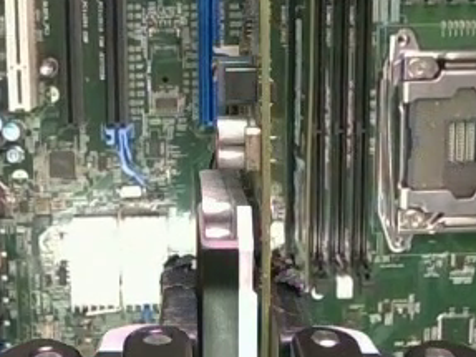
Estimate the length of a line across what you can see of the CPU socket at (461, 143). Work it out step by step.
Physical size ≈ 8.3 cm
Edge pixels: (461, 52), (461, 231)
Size in pixels = 231 − 52 = 179 px
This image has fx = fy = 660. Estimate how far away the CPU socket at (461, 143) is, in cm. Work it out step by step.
Distance from the camera = focal length × physical size ÷ size in pixels = 660 × 8.3 ÷ 179 = 30.6 cm
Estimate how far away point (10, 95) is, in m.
0.28
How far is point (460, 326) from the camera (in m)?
0.31
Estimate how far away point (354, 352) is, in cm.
10.3
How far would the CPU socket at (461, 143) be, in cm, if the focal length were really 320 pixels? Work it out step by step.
Distance from the camera = focal length × physical size ÷ size in pixels = 320 × 8.3 ÷ 179 = 14.8 cm
